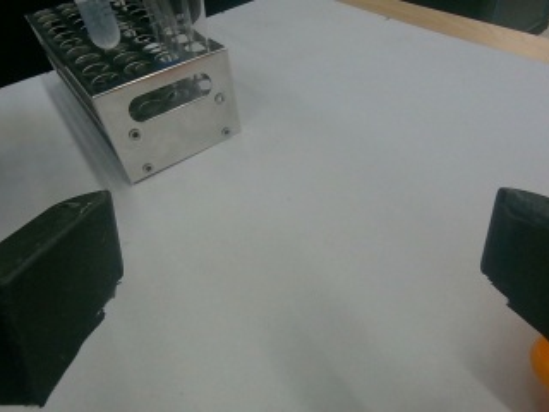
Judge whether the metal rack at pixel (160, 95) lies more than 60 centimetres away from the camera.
No.
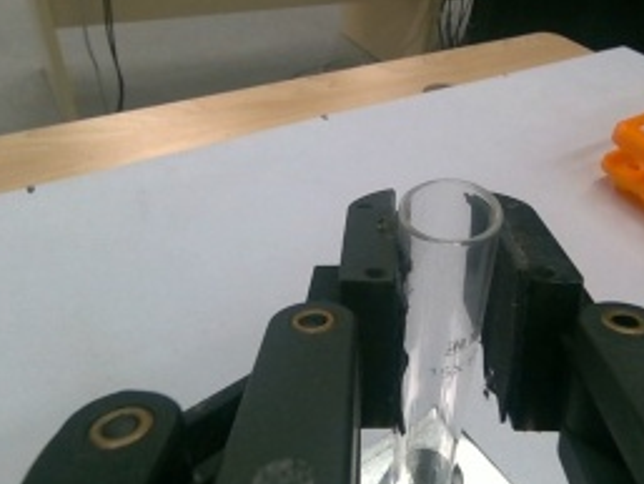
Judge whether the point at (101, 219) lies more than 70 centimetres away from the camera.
No.
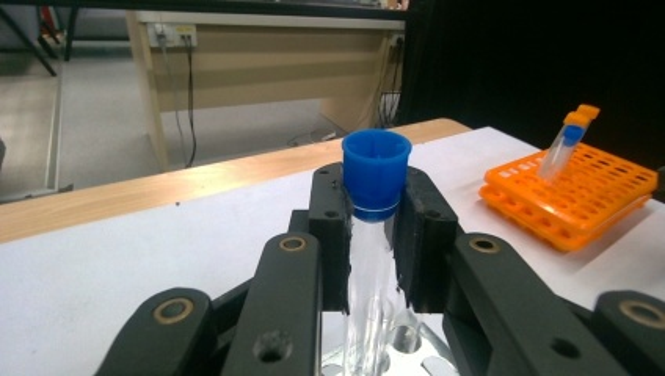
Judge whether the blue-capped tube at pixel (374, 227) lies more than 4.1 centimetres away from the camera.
Yes.
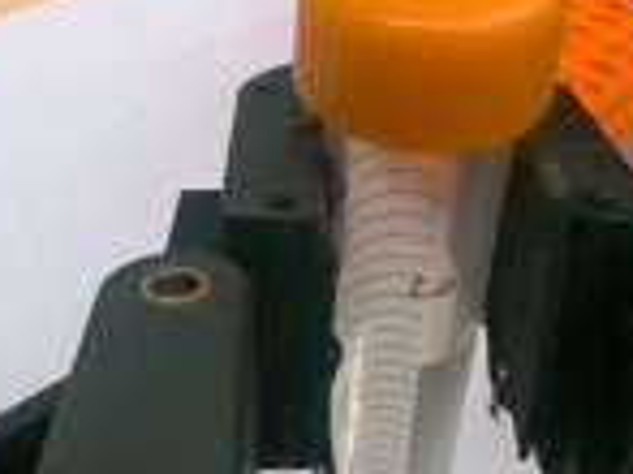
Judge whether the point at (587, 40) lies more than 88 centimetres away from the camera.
No.
